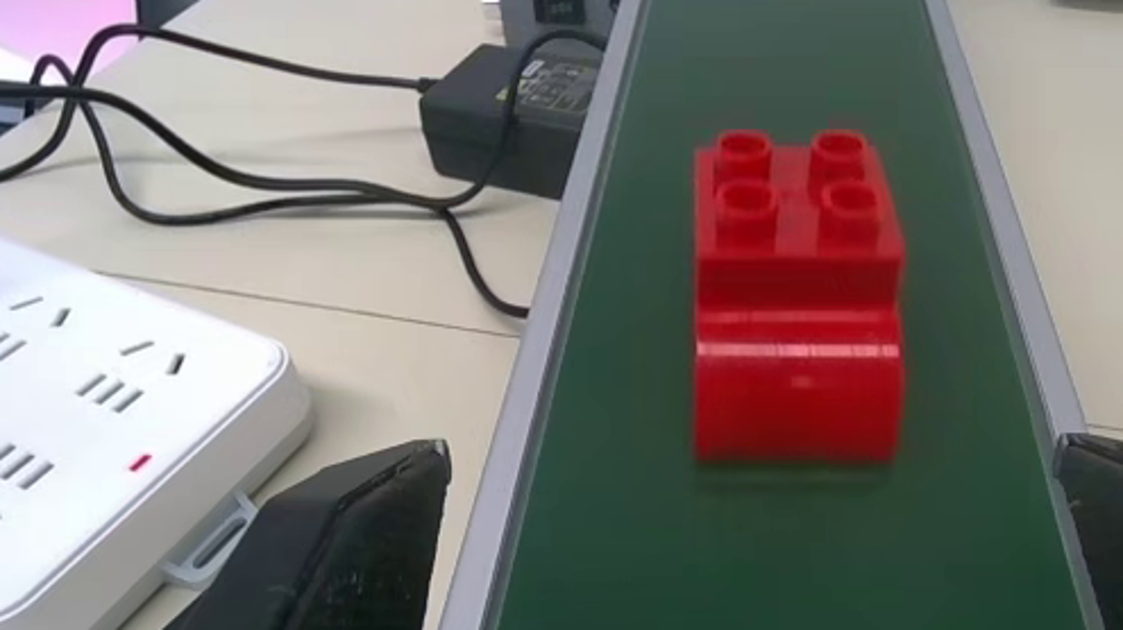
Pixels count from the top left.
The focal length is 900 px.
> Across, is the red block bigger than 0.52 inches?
Yes.
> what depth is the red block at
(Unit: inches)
Roughly 5.3 inches from the viewpoint.
